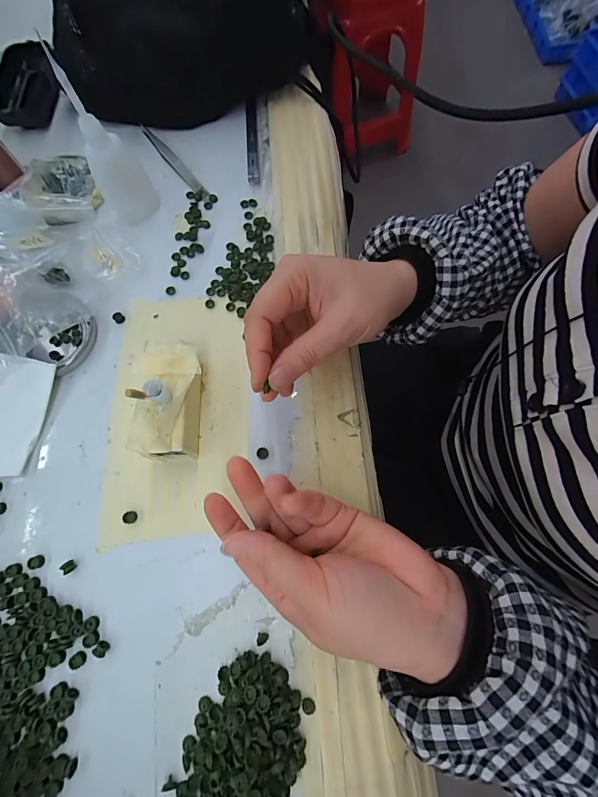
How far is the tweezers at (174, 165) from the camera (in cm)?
34.0
